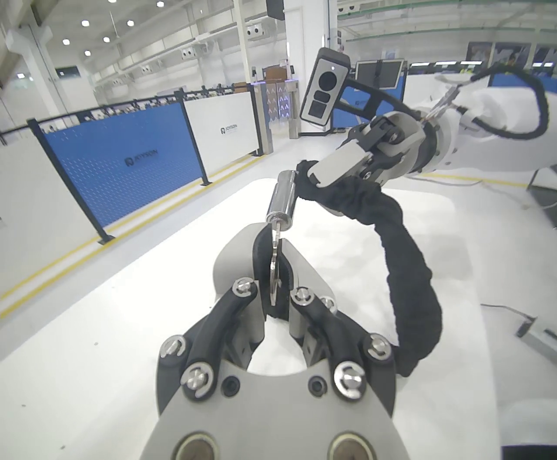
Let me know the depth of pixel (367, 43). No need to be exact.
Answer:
374 cm.
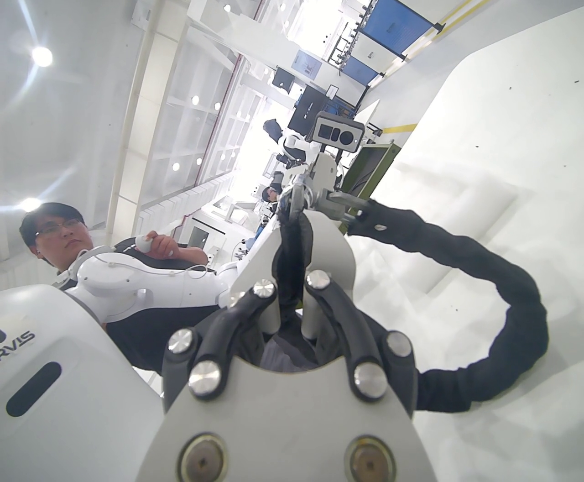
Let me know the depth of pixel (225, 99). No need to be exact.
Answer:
539 cm.
